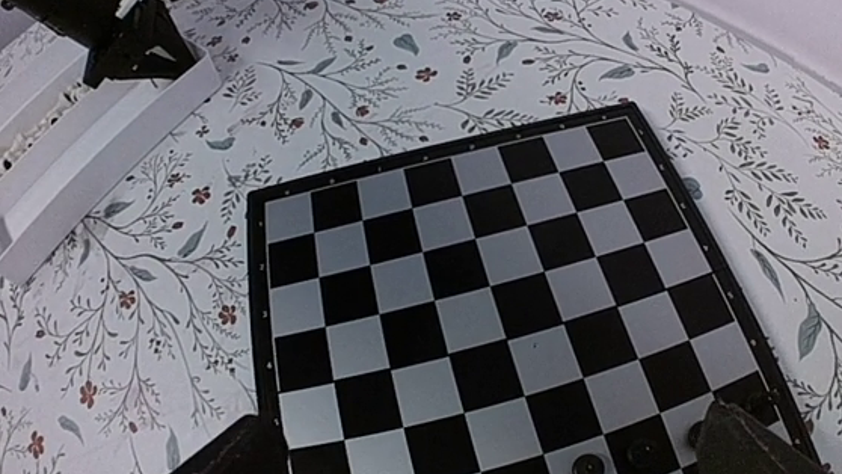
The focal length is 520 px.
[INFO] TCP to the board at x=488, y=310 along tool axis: 155mm
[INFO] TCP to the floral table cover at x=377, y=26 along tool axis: 406mm
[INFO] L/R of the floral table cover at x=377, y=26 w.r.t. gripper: Left
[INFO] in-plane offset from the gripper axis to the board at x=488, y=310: Right by 3mm; down by 91mm
